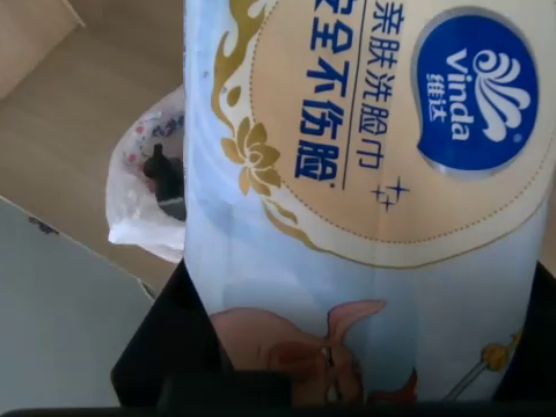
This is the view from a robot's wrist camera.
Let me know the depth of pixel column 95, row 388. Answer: 45.2 inches from the camera.
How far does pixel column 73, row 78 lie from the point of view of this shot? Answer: Estimated at 27.2 inches.
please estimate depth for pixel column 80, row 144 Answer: Close to 24.9 inches.
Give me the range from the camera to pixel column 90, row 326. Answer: Estimated at 48.1 inches.
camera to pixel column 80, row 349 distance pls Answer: 47.2 inches from the camera.
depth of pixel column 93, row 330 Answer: Roughly 47.9 inches from the viewpoint.
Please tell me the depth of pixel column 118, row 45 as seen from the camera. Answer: Its depth is about 28.3 inches.
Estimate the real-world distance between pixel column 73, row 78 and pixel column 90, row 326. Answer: 32.4 inches or so.
